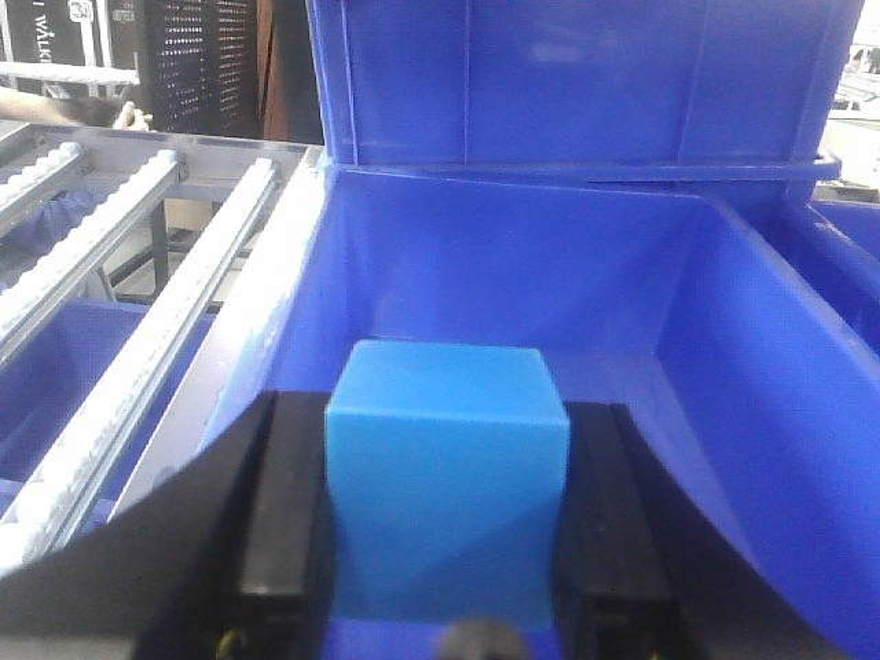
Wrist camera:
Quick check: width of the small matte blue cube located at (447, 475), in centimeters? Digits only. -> 3.3
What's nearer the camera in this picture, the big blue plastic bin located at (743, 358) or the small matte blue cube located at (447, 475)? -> small matte blue cube
